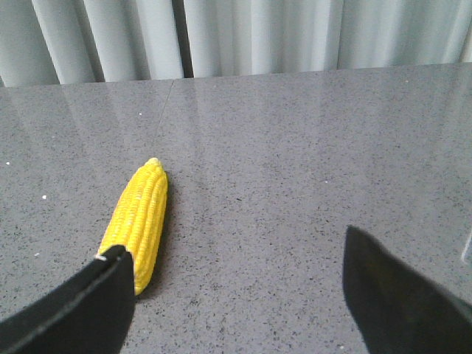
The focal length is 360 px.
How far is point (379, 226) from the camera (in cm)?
36.9
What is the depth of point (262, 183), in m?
0.434
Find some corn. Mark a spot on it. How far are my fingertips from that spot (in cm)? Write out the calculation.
Where the fingertips would meet: pixel (242, 268), depth ≈ 11.7 cm
Corn: pixel (135, 226), depth ≈ 32.0 cm
Ahead = object depth - fingertip depth = 32.0 - 11.7 = 20.3 cm
Right of the fingertips ≈ -8.9 cm
Down from the fingertips ≈ 1.9 cm
Total distance = √(ahead² + right² + down²) = √(20.3² + (-8.9)² + 1.9²) = 22.2 cm
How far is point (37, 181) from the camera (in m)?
0.462
